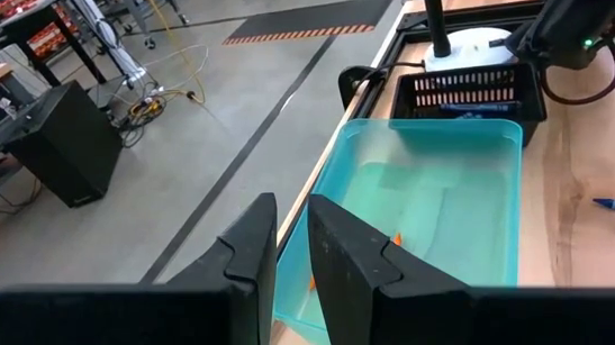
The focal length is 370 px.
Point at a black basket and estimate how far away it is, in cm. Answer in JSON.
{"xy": [493, 84], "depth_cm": 45.8}
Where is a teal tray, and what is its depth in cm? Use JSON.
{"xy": [422, 175], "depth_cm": 43.2}
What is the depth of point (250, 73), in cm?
275.1
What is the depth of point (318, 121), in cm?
199.5
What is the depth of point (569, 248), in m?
0.316
